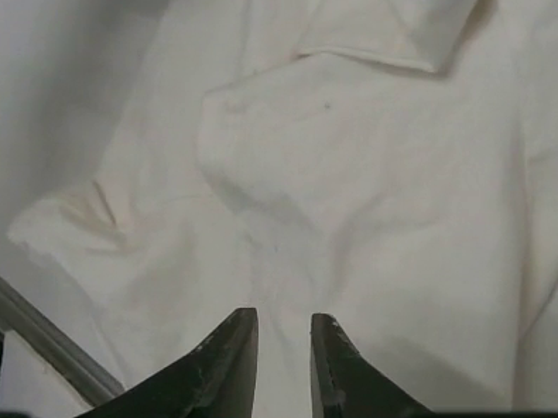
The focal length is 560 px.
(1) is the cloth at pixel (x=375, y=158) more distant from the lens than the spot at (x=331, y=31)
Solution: No
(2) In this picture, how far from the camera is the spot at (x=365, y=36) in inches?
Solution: Roughly 8.6 inches
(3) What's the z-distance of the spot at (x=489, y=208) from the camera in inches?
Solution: Roughly 7.3 inches
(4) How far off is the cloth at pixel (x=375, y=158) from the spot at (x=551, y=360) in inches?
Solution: Roughly 3.8 inches
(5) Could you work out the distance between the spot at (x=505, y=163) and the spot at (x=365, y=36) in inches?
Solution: Roughly 2.9 inches
